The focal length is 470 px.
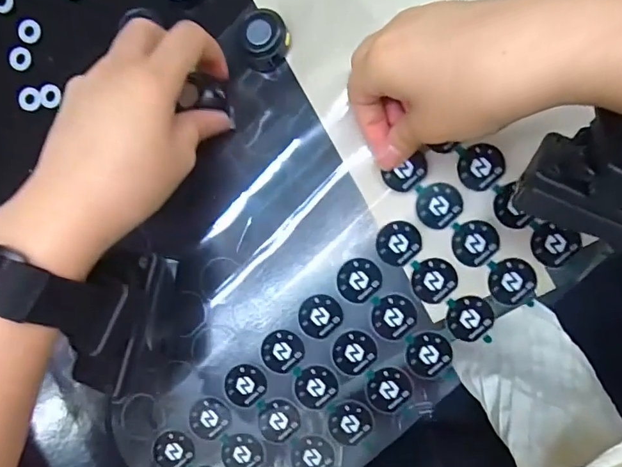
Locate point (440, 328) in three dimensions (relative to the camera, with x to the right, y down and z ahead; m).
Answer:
(0.070, 0.051, 0.248)

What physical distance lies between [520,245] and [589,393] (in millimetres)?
171

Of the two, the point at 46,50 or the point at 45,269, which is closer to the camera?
the point at 45,269

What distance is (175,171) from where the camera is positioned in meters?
0.224

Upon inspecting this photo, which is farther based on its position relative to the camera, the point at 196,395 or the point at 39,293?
the point at 196,395

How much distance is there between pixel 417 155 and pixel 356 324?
96mm

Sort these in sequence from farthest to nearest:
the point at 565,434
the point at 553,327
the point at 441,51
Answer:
the point at 553,327 > the point at 565,434 > the point at 441,51

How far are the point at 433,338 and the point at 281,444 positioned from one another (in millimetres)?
104

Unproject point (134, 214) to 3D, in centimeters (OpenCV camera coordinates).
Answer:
(-7.9, -0.8, 21.1)

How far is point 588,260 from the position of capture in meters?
0.240

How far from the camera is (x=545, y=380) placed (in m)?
0.335

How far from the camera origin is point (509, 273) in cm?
24.3

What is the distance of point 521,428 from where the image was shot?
290 millimetres

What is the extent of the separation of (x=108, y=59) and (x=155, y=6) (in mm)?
85

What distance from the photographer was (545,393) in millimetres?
322

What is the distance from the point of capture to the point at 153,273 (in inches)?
8.89

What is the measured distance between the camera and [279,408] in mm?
259

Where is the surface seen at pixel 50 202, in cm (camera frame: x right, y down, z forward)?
(-10.7, -1.3, 19.4)

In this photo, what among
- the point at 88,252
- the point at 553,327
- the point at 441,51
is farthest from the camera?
the point at 553,327

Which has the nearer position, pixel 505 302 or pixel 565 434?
pixel 505 302

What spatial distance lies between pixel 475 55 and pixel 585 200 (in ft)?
0.224

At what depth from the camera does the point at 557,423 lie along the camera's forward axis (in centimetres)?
30.1

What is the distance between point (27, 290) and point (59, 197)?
40 mm
